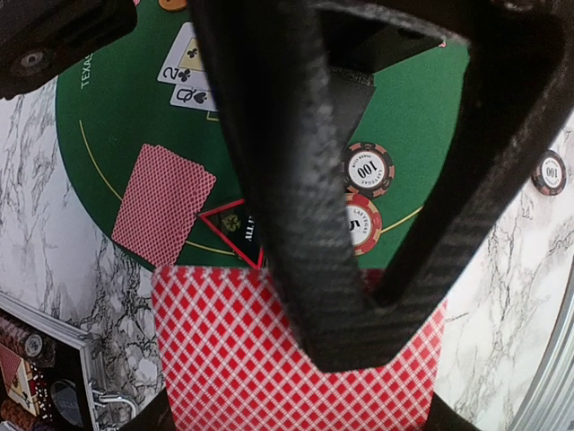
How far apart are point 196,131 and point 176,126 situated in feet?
0.066

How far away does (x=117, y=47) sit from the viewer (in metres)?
0.232

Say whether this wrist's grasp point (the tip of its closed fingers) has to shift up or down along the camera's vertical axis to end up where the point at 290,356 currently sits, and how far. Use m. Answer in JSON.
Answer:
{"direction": "up", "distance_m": 0.026}

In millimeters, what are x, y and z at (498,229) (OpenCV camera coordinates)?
(166, 6, 206)

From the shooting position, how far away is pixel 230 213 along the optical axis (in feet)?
0.699

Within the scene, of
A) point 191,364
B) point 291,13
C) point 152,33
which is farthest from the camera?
point 152,33

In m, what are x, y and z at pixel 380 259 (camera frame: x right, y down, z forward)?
(0.064, 0.027, 0.214)

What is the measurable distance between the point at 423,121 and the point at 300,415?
0.708 ft

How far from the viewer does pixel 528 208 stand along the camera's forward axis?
203mm

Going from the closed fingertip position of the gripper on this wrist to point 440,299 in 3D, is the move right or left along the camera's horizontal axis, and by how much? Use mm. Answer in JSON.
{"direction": "right", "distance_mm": 23}

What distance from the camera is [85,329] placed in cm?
24.2

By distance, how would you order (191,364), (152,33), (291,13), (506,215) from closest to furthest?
1. (291,13)
2. (191,364)
3. (506,215)
4. (152,33)

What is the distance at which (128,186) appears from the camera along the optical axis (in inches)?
9.10

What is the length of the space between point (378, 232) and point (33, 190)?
347 mm

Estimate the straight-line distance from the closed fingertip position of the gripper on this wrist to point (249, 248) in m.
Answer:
0.128

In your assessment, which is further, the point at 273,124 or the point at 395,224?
the point at 395,224

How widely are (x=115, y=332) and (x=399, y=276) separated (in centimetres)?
28.4

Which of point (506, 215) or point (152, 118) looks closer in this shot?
point (506, 215)

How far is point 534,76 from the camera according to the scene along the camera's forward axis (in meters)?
0.031

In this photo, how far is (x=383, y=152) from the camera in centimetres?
20.6

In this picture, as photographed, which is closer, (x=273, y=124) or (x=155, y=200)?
(x=273, y=124)

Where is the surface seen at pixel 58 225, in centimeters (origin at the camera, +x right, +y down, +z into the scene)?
(-23.6, 0.4, 24.3)

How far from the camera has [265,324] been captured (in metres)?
0.058

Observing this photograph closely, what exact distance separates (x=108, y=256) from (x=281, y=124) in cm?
26.9

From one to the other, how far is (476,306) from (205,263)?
22.1 cm

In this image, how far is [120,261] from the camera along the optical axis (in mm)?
236

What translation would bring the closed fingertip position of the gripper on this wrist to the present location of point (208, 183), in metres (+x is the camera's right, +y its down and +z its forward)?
(-0.065, -0.082, 0.132)
